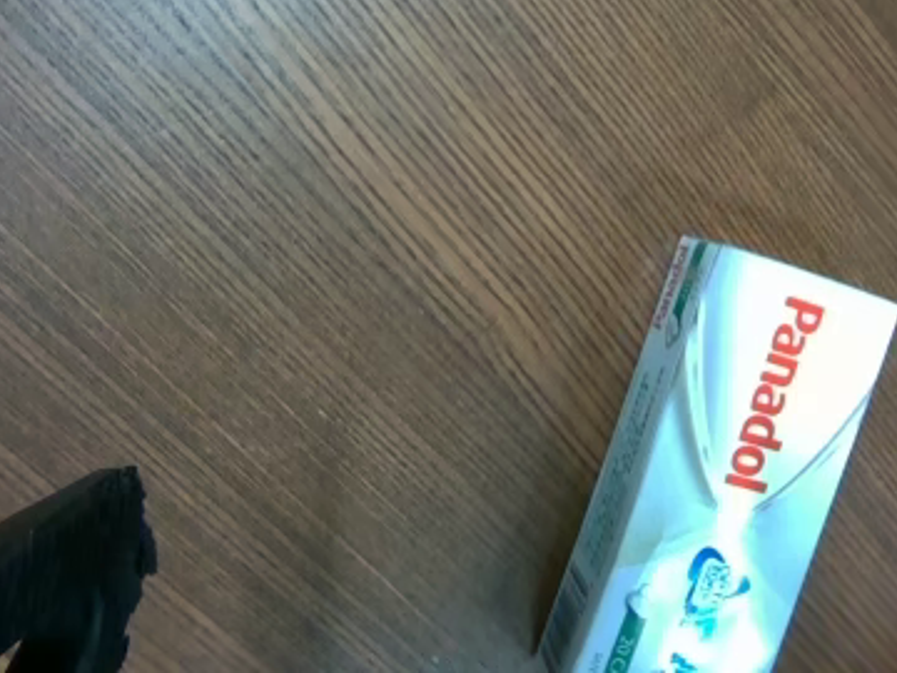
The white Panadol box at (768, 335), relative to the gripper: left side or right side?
Right.
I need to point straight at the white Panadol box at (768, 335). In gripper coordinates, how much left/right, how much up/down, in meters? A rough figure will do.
0.05 meters to the right, 0.03 meters down.
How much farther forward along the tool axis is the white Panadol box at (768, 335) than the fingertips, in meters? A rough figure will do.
Approx. 0.09 meters.
